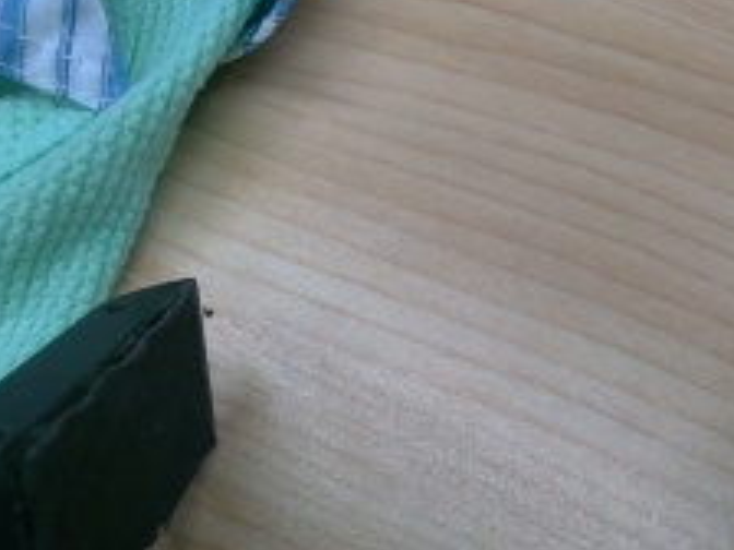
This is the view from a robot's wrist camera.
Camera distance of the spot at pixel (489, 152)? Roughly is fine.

around 12 cm

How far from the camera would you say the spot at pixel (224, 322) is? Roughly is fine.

around 11 cm

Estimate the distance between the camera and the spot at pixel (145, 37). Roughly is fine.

around 12 cm

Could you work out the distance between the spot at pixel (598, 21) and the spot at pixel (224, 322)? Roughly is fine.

around 9 cm

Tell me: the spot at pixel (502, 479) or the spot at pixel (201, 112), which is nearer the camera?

the spot at pixel (502, 479)

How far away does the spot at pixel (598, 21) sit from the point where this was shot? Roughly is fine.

around 13 cm

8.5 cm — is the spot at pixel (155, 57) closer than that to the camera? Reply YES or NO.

NO

